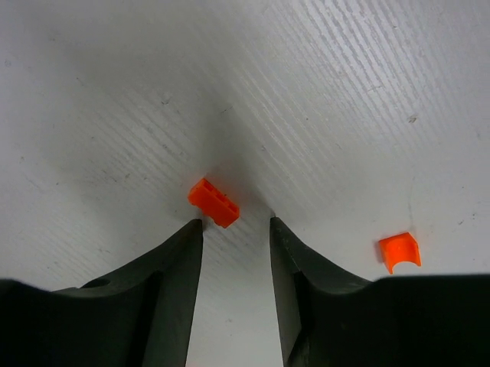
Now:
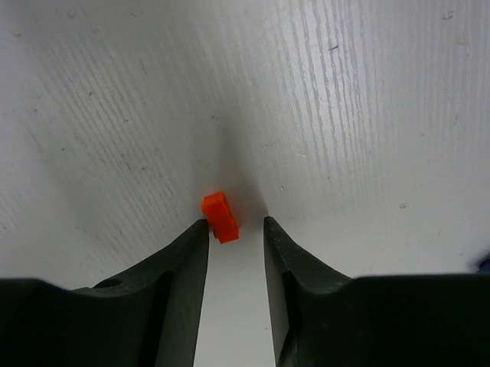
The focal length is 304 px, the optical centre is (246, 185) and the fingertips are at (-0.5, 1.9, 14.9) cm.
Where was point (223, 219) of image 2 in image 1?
[217, 205]
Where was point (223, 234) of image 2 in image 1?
[220, 218]
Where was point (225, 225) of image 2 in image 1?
[220, 210]
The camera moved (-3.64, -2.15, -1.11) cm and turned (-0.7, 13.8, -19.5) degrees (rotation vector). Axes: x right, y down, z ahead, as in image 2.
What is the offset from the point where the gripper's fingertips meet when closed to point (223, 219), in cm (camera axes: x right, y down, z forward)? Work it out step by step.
Same point in image 1: (217, 205)
Lens distortion: small
With the camera's turn undone = (217, 205) rotated by (0.7, -13.8, 19.5) degrees = (137, 178)
Disparity in x = 137 - 223 = -86 px
Pixels from centre = 137 - 246 = -109 px
Depth = (focal length · move right - pixels from centre · move ahead) / disparity = (304 · (-3.64) - (-109) · (-1.11)) / (-86) = (-1106.56 - 120.99) / (-86) = -1227.55 / (-86) = 14.3 cm
Right of the camera = (x - centre x) · depth / focal length = (223 - 246) · 14.3 / 304 = -1.1 cm
Down from the camera = (y - centre y) · depth / focal length = (219 - 185) · 14.3 / 304 = 1.6 cm
Offset = (right, down, depth) - fingertips = (-1.1, 1.6, 14.3) - (-0.5, 1.9, 14.9) = (-0.6, -0.3, -0.6) cm
If I closed now, would that point be between the fingertips? yes
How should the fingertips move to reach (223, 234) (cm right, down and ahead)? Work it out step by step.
Same point in image 1: (220, 218)
Lens distortion: small
With the camera's turn undone = (220, 218) rotated by (0.7, -13.8, 19.5) degrees = (135, 192)
Disparity in x = 135 - 223 = -88 px
Pixels from centre = 135 - 246 = -111 px
Depth = (focal length · move right - pixels from centre · move ahead) / disparity = (304 · (-3.64) - (-111) · (-1.11)) / (-88) = (-1106.56 - 123.21) / (-88) = -1229.77 / (-88) = 14.0 cm
Right of the camera = (x - centre x) · depth / focal length = (223 - 246) · 14.0 / 304 = -1.1 cm
Down from the camera = (y - centre y) · depth / focal length = (234 - 185) · 14.0 / 304 = 2.3 cm
Offset = (right, down, depth) - fingertips = (-1.1, 2.3, 14.0) - (-0.5, 1.9, 14.9) = (-0.6, 0.4, -0.9) cm
If I closed now, would that point be between the fingertips? yes
